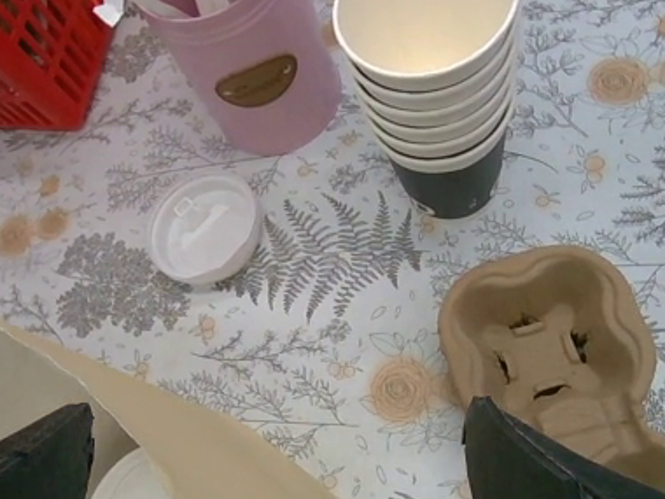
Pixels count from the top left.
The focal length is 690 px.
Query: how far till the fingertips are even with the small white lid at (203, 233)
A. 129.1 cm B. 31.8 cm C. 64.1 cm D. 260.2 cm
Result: B.
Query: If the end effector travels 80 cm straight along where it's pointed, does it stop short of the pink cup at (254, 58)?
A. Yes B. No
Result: B.
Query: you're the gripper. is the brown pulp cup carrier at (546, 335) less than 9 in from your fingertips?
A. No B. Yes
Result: A.
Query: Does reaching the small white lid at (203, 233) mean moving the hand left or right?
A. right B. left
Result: B.
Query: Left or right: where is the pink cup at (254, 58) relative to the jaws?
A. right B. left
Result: B.
